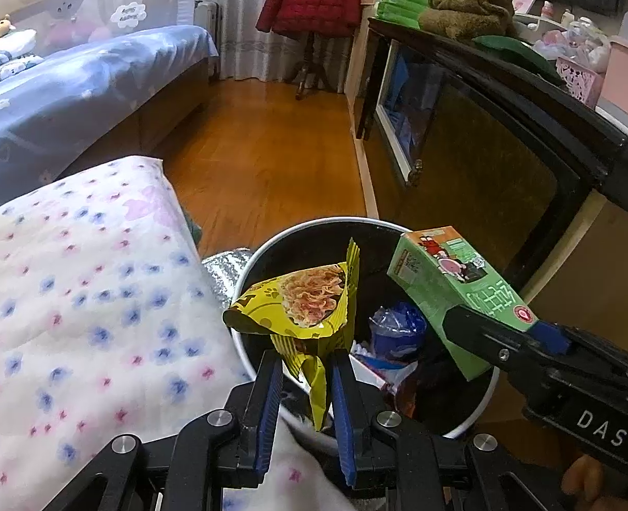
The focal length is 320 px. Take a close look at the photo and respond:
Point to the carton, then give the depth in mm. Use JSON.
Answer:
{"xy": [451, 291], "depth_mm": 151}

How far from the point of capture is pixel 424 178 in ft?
1.756

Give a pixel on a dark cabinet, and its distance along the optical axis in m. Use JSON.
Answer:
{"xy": [498, 145], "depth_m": 0.318}

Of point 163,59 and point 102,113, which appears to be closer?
point 102,113

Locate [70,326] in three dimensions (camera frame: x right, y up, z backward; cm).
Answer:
(-14.6, -4.0, -14.7)

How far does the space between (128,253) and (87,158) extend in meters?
0.745

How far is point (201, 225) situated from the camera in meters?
0.940

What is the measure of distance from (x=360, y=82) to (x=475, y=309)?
161.8 centimetres

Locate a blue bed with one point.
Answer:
[33, 110]

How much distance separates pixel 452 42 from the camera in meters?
0.410

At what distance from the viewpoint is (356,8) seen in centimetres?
143.5

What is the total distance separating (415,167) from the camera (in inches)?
22.04

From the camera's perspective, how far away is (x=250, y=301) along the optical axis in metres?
0.111

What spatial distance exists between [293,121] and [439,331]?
5.507 ft

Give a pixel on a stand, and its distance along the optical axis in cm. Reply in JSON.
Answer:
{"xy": [308, 53], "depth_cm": 191.1}

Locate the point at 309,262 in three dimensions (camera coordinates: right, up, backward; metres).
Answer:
(-0.004, -0.006, -0.282)

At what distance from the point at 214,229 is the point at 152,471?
0.927m

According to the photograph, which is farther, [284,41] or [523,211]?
[284,41]

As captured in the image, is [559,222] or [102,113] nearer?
[559,222]

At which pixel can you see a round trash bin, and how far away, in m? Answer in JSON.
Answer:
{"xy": [296, 233], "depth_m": 0.263}

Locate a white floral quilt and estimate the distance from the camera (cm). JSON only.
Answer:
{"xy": [33, 327], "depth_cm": 14.0}

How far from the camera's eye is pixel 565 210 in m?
0.223

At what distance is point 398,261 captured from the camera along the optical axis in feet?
0.588
